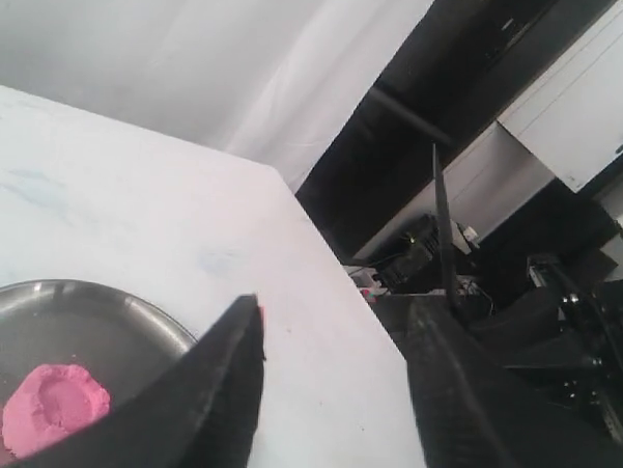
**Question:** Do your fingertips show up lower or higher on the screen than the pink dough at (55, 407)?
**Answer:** higher

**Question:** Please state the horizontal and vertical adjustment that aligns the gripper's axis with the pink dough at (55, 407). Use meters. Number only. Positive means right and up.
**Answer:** -0.190, -0.187

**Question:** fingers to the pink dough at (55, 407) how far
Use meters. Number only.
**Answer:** 0.321

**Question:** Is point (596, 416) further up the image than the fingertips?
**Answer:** no

